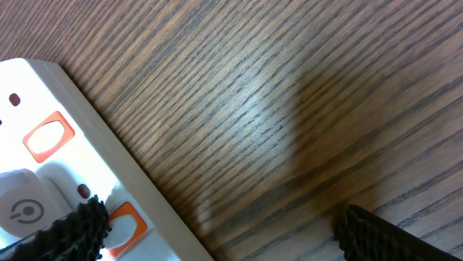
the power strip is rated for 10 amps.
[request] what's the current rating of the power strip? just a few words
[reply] 10 amps
[request] What is the depth gap between the gripper fingertips and the strip at column 43, row 159, along the approach direction only (centimetres)? A rough figure will do. Reply in plain English.
[reply] 2 centimetres or so.
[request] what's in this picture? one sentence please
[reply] a power strip with orange switches sits at the left on a wood-grain surface, with dark gripper fingers poking in at the bottom.
[request] sideways offset the orange switch at column 124, row 222 vs gripper
I need it in centimetres. A rough figure will do. Reply in plain English.
[reply] About 5 centimetres left.
[request] How far does the strip at column 43, row 159 sit to either side of the jaws (centimetres)? A rough figure will do. Reply in plain English.
[reply] Something like 8 centimetres left.
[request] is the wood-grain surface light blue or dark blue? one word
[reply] brown
